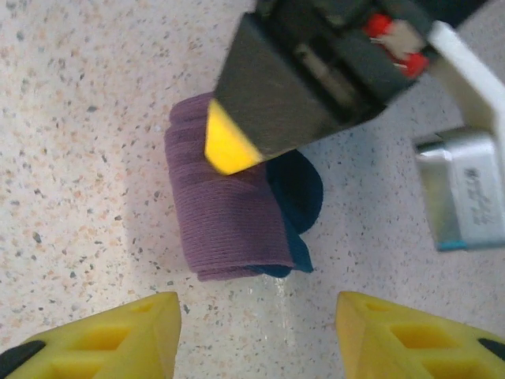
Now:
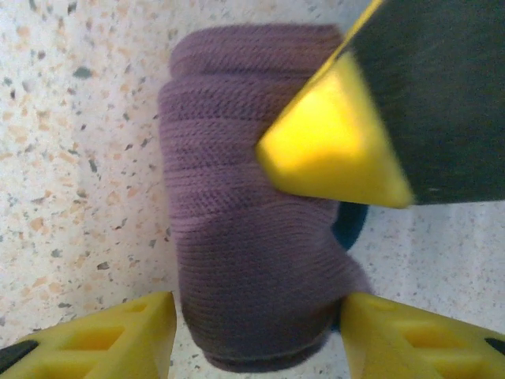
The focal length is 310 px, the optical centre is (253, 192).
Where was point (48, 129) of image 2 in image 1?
[77, 141]
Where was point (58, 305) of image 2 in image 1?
[94, 243]
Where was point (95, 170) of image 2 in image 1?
[105, 161]
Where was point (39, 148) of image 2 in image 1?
[73, 152]
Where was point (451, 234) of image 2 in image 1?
[384, 185]
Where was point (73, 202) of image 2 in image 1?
[96, 180]
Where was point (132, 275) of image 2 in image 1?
[136, 223]
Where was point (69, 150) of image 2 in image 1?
[90, 151]
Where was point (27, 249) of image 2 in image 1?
[73, 209]
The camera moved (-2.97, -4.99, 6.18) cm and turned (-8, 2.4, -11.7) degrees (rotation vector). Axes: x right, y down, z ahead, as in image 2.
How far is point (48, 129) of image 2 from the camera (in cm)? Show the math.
Same point in image 1: (77, 141)
Lens distortion: small
Without the rotation = (77, 141) rotated by (8, -2.4, 11.7) degrees = (71, 55)
Disparity in y = 55 - 129 = -74 px
Pixels from centre = 55 - 192 = -137 px
Depth = (focal length · move down - pixels from centre · move ahead) / disparity = (310 · (-4.99) - (-137) · 6.18) / (-74) = (-1546.9 - (-846.66)) / (-74) = -700.24 / (-74) = 9.5 cm
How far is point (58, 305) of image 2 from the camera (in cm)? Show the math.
Same point in image 1: (94, 243)
Lens distortion: small
Without the rotation = (94, 243) rotated by (8, -2.4, 11.7) degrees = (75, 165)
Disparity in y = 165 - 305 = -140 px
Pixels from centre = 165 - 192 = -27 px
Depth = (focal length · move down - pixels from centre · move ahead) / disparity = (310 · (-4.99) - (-27) · 6.18) / (-140) = (-1546.9 - (-166.86)) / (-140) = -1380.04 / (-140) = 9.9 cm
